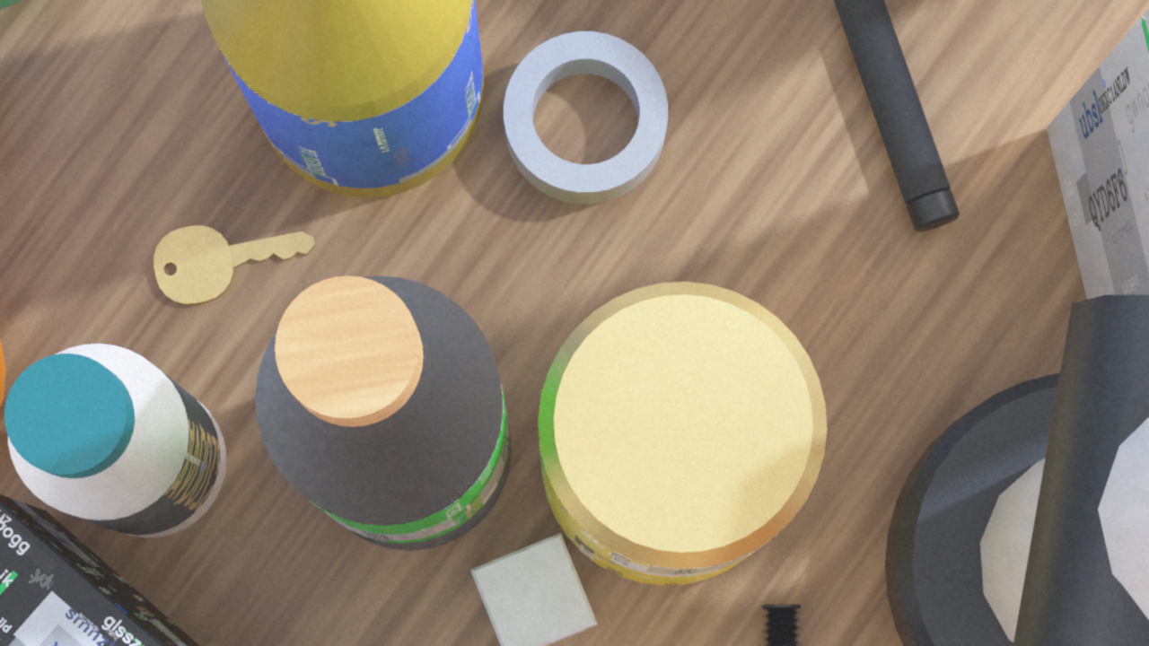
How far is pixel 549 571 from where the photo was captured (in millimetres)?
739

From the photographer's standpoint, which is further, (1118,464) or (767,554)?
(767,554)

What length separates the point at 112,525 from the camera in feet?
2.33

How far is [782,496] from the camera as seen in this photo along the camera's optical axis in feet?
2.17

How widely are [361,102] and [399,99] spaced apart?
0.01 metres

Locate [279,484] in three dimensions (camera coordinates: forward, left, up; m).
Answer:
(0.770, 0.087, -0.048)

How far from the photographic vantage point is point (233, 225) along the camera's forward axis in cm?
78.1

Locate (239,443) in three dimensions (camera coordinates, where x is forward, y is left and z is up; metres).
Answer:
(0.772, 0.099, -0.036)

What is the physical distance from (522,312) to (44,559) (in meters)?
0.17

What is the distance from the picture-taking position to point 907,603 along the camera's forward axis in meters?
0.73

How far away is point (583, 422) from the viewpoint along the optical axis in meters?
0.66

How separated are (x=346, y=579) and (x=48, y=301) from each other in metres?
0.12

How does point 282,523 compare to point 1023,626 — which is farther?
point 282,523

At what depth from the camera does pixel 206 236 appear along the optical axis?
777mm

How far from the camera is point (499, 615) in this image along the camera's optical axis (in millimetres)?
737

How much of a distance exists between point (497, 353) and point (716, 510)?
0.446 feet

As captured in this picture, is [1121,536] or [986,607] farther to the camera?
[986,607]
